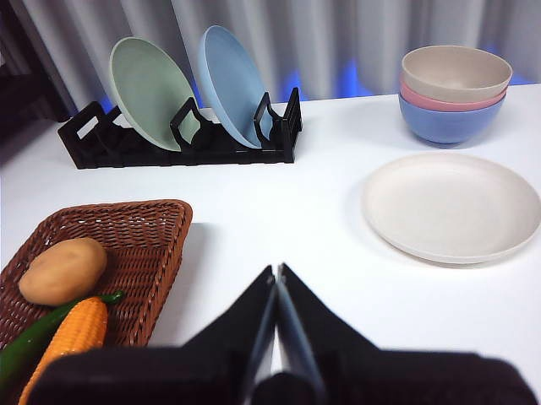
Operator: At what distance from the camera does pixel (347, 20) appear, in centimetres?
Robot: 70.2 cm
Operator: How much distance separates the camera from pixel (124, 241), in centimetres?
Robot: 48.0 cm
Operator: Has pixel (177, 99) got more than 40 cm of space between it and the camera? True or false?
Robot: True
